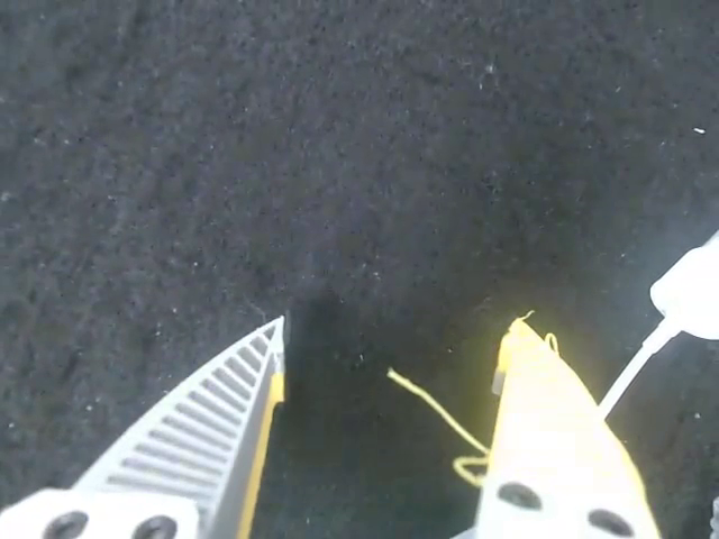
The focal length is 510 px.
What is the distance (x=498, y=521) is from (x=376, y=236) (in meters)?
0.090

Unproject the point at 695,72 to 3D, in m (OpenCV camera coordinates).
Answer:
(0.115, -0.063, 0.168)

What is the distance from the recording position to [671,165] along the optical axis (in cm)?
16.4

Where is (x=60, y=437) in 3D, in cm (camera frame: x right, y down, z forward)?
(-7.5, 4.6, 13.5)

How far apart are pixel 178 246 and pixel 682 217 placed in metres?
0.156

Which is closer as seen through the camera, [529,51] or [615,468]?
[615,468]

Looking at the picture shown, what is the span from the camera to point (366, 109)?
0.494ft

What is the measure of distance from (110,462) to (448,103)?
0.420ft

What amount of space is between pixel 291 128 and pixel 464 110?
2.07 inches

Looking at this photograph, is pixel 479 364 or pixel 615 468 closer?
pixel 615 468

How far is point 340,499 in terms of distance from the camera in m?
0.146

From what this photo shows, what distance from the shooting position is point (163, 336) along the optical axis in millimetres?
139

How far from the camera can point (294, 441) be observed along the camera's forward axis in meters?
0.144

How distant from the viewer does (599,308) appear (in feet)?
0.522

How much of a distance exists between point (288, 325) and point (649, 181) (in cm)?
12.2

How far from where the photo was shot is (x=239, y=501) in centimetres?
8.4

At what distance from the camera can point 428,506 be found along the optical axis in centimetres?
15.0

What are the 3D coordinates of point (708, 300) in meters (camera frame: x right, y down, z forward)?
(0.112, 0.011, 0.158)

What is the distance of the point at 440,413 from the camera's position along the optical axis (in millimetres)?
151

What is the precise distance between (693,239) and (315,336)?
4.93 inches
